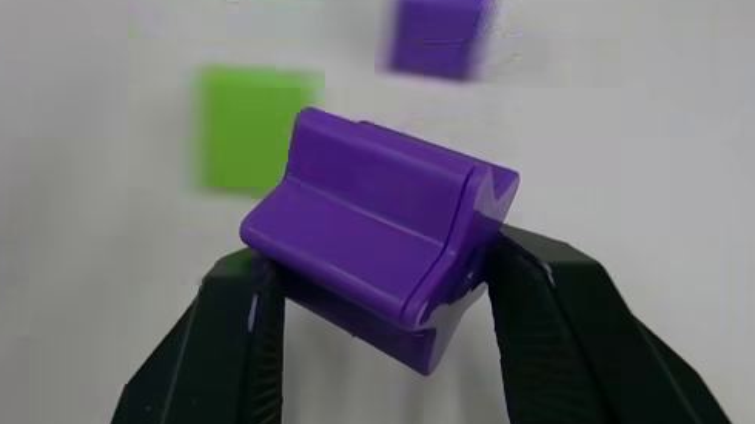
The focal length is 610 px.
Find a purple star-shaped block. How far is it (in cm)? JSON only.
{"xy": [375, 230], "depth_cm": 8.5}
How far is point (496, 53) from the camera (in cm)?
20.9
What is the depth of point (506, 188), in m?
0.09
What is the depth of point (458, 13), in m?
0.18
